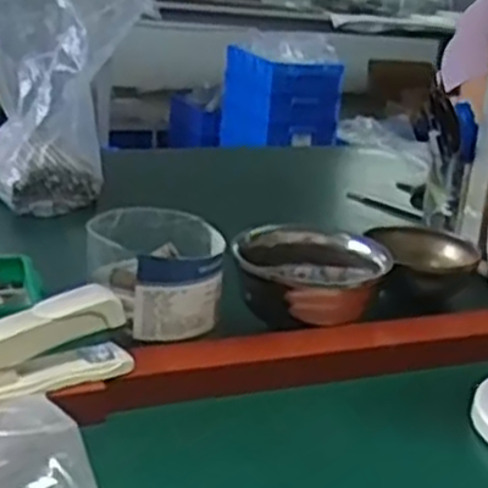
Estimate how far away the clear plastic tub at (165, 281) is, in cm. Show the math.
Edge pixels: (88, 274), (223, 274)
True size ~ 10.0 cm
Size in pixels = 223 - 88 = 135 px
Focal length ~ 890 px
Distance from the camera = focal length * true size / size in pixels = 890 * 10.0 / 135 = 65.9 cm
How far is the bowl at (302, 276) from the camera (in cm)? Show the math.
Edge pixels: (234, 261), (393, 261)
True size ~ 13.2 cm
Size in pixels = 393 - 234 = 159 px
Distance from the camera = focal length * true size / size in pixels = 890 * 13.2 / 159 = 73.9 cm
